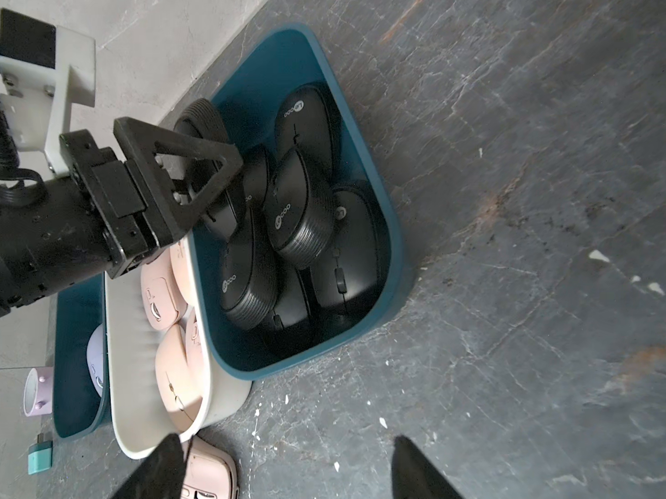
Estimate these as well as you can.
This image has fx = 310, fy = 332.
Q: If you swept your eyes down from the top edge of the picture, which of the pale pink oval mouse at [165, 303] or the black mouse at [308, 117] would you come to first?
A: the black mouse
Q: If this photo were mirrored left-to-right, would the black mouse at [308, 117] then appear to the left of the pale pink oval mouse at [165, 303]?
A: yes
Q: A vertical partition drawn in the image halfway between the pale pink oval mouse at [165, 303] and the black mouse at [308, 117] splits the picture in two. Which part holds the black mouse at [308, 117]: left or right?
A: right
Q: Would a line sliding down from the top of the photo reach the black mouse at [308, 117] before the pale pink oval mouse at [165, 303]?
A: yes
